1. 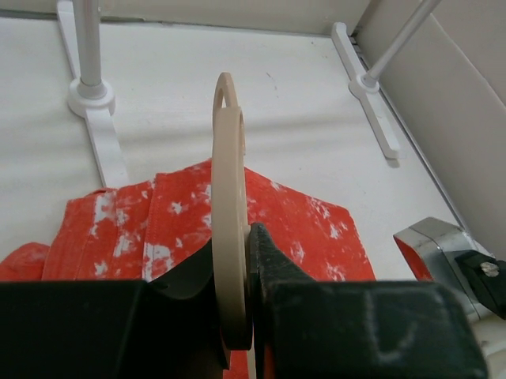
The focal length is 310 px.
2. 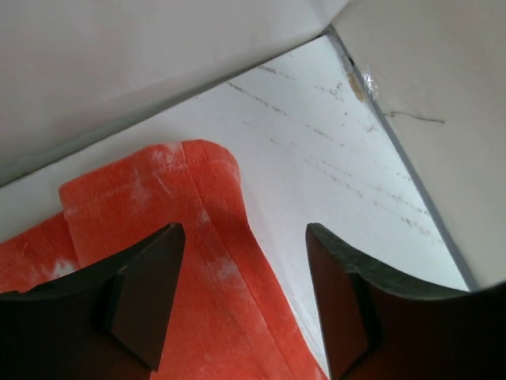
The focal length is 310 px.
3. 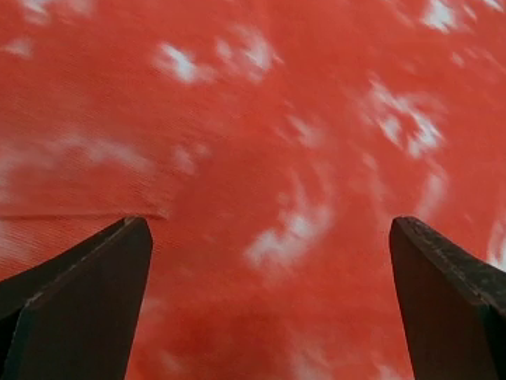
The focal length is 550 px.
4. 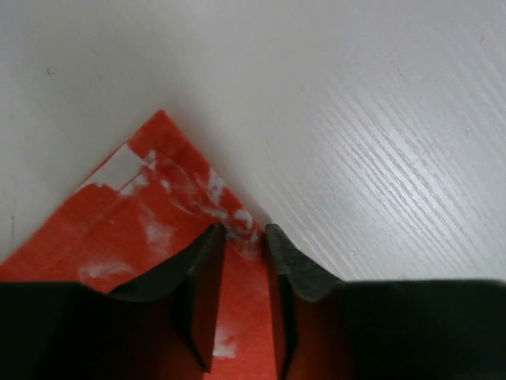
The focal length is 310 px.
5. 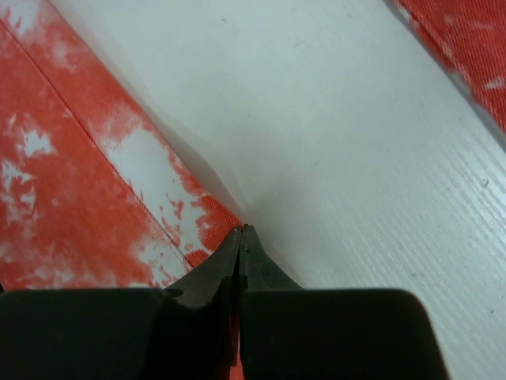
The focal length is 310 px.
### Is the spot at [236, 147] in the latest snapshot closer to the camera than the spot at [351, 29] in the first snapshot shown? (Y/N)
Y

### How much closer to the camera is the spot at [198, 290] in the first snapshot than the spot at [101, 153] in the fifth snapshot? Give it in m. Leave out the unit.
0.100

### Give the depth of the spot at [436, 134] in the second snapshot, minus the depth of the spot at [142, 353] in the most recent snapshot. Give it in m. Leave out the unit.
0.240

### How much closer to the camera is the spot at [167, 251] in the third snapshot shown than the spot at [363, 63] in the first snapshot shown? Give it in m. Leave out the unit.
0.558

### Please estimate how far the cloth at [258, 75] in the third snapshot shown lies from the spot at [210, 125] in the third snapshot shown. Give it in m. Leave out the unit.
0.028

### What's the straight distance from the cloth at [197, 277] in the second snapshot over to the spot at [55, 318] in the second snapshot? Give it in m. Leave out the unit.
0.164

